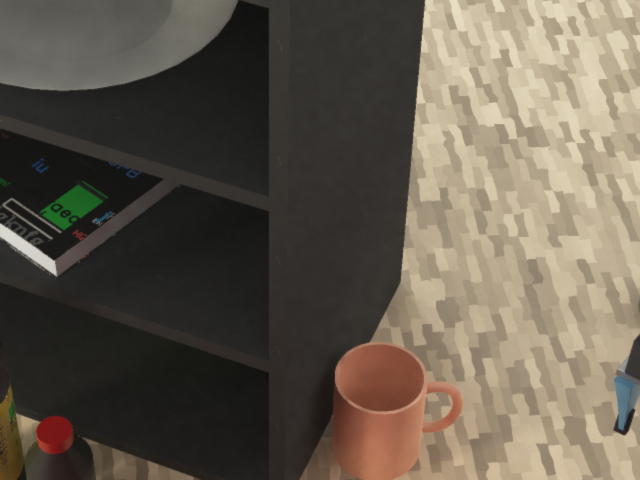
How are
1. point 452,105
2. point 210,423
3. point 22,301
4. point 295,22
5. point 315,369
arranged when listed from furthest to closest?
point 452,105, point 22,301, point 210,423, point 315,369, point 295,22

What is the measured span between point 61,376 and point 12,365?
0.050 meters

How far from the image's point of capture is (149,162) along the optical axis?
120.8cm

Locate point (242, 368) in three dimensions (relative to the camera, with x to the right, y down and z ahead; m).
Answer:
(-0.075, 0.125, 1.556)

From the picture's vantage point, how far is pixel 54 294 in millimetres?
1373

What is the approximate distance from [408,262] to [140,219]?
0.359 metres

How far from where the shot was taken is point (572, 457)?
1.510 meters

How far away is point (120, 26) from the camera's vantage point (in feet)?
4.298

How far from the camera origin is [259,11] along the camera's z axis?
1334 millimetres

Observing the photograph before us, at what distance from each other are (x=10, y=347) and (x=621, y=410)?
65.7 cm

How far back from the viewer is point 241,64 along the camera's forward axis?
128.6 cm

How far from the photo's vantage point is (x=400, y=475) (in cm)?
148.9

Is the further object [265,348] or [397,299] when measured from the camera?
[397,299]

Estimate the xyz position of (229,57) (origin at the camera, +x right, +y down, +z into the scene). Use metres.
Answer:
(-0.073, -0.147, 1.292)

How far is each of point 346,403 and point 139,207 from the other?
25.3 cm

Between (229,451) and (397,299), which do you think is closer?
(229,451)

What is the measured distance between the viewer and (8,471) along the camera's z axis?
4.625 ft
